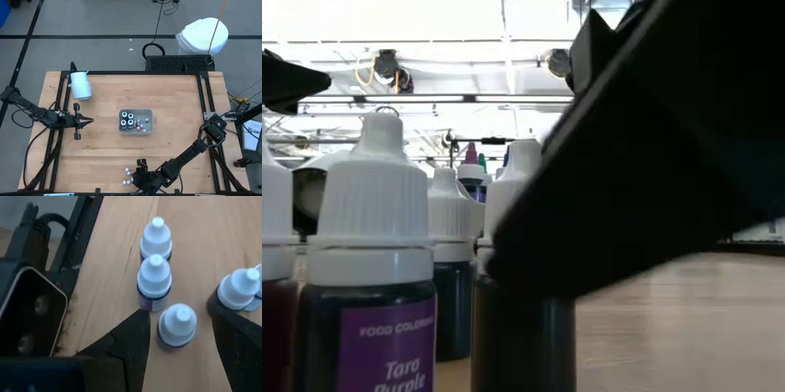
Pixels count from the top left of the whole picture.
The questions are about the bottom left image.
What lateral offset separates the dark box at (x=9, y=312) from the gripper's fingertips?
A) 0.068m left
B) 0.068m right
A
